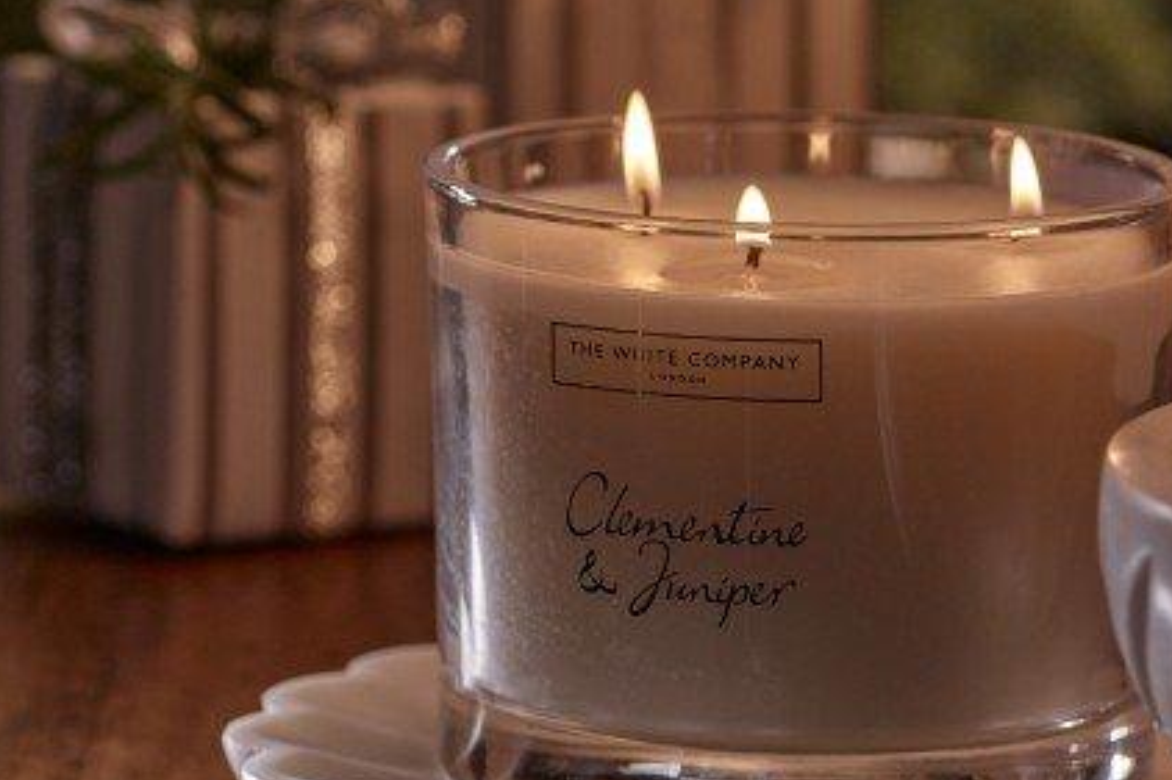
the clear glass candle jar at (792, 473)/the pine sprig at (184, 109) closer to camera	clear glass candle jar
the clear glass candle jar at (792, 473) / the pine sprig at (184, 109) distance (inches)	11.7
